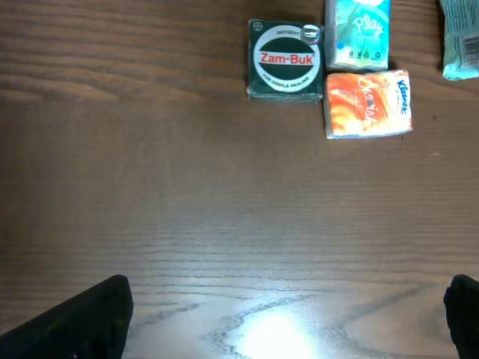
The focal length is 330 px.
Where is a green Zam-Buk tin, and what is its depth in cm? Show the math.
Position in the image: (285, 43)
Opposite edges: (285, 101), (286, 22)
Size in pixels = sqrt((286 - 285)**2 + (101 - 22)**2) = 79 px
Real size ~ 6.5 cm
Depth = focal length * real size / size in pixels = 330 * 6.5 / 79 = 27.2 cm
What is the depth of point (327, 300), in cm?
30.5
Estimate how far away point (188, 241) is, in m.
0.287
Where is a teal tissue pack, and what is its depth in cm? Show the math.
Position in the image: (358, 18)
Opposite edges: (325, 35), (389, 35)
Size in pixels = 389 - 325 = 64 px
Real size ~ 5.3 cm
Depth = focal length * real size / size in pixels = 330 * 5.3 / 64 = 27.3 cm
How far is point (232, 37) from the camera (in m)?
0.287
